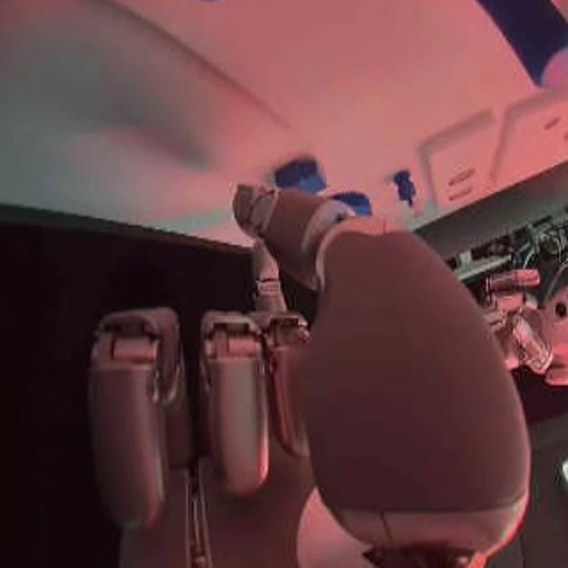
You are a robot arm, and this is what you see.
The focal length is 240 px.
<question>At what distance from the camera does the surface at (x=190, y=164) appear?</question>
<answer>0.119 meters</answer>
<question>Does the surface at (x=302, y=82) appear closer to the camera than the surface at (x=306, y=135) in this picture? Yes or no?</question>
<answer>yes</answer>
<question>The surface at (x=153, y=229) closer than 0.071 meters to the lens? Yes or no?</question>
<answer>no</answer>
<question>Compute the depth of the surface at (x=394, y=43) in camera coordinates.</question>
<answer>0.070 meters</answer>
